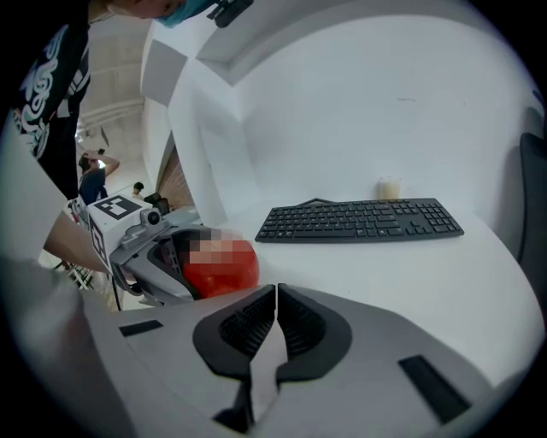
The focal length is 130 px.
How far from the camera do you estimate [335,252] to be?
212 millimetres

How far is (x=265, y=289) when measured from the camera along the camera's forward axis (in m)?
0.10

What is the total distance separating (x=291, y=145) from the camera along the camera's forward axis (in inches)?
16.72

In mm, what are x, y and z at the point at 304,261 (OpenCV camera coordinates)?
(50, 72, 215)

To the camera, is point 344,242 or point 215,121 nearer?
point 344,242

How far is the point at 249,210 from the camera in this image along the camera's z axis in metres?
0.55

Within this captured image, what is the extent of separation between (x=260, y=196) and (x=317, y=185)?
0.30 metres

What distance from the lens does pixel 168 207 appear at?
2.05 meters

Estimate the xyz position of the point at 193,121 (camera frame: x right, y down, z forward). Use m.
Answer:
(-0.327, -0.394, 0.392)

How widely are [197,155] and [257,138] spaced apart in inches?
10.74

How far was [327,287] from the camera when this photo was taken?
16.2 cm

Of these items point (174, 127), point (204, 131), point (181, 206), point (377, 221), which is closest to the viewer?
point (377, 221)

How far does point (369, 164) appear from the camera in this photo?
30.6 cm

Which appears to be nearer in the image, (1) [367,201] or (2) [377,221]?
(2) [377,221]

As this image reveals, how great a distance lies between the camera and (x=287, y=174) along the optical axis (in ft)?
1.61

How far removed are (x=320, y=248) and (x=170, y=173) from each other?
2.30 metres

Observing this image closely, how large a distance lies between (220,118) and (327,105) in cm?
41.1
